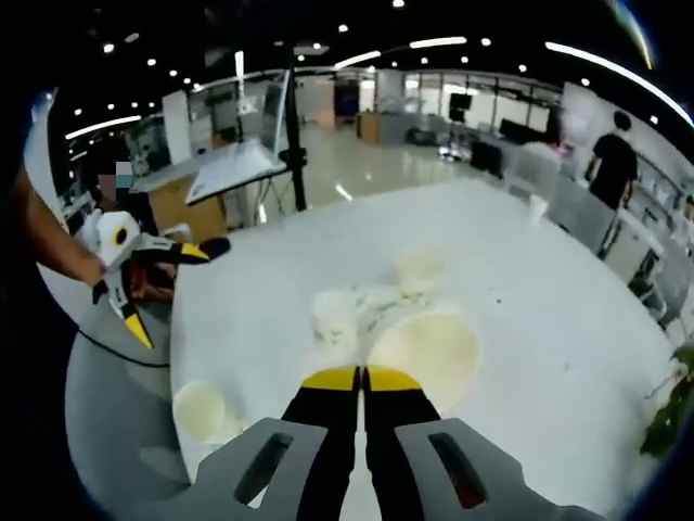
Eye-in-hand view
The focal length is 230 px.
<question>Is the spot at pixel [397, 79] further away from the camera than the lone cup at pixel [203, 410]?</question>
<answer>Yes.</answer>
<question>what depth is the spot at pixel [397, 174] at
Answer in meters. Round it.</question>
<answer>3.32 meters.</answer>
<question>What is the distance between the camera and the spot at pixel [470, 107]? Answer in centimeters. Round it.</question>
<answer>323 centimeters.</answer>
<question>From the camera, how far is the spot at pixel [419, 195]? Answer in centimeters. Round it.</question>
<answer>74 centimeters.</answer>
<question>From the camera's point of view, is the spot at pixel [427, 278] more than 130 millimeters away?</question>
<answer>Yes.</answer>
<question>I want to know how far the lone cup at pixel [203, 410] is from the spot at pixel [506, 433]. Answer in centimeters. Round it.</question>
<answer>38 centimeters.</answer>
